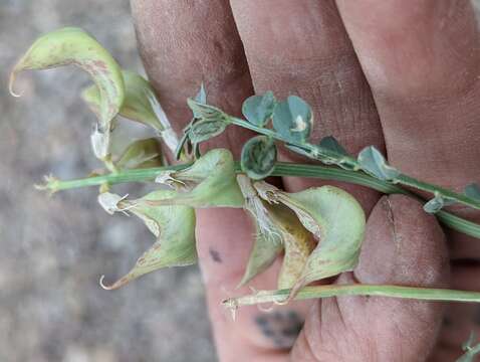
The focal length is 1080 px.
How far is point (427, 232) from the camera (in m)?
0.216
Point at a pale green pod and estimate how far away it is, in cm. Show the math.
Location: (88, 62)
Edges: (45, 34), (116, 113)
Size in pixels = sqrt((116 - 45)^2 + (113 - 34)^2) = 106 px
Actual size ≈ 2.0 cm
Depth = focal length * actual size / size in pixels = 1080 * 2.0 / 106 = 20.4 cm
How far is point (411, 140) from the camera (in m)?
0.217
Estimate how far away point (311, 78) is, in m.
0.220
